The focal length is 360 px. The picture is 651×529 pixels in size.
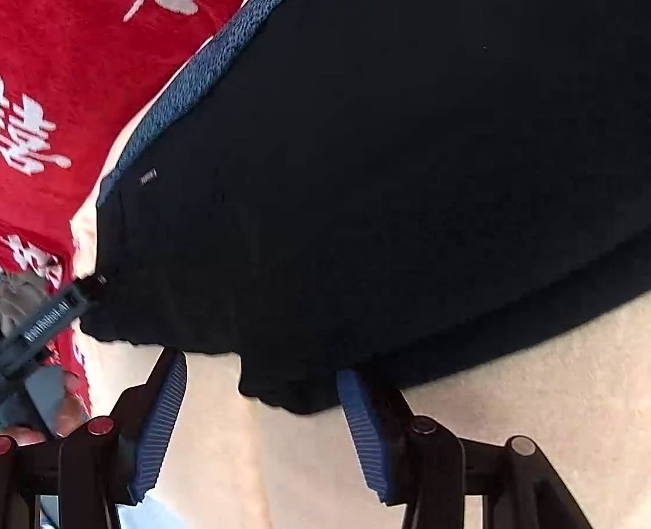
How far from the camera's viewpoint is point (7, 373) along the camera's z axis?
14.3 cm

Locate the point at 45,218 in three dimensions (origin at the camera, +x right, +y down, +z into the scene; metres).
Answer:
(-0.613, -0.106, 0.621)

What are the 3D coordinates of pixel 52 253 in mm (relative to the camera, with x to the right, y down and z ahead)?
(-793, -36, 844)

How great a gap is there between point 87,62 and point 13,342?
0.271 m

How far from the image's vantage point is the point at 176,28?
0.780 feet

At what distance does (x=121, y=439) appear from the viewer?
6.7 centimetres

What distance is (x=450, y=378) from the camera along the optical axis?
116 mm

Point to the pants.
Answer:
[445, 129]

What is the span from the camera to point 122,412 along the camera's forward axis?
3.04 inches

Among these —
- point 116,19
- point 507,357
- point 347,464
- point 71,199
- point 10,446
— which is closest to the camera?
point 10,446

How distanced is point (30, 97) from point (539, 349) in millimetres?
483

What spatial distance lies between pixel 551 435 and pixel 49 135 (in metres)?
0.543

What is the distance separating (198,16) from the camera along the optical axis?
0.227 m

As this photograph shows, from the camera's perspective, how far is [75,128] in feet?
1.126

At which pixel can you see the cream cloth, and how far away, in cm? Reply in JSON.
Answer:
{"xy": [533, 422], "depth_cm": 9.5}

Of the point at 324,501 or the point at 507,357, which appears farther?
the point at 324,501

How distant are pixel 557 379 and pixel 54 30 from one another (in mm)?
415

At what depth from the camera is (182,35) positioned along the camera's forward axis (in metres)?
0.246

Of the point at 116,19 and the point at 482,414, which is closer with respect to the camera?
the point at 482,414
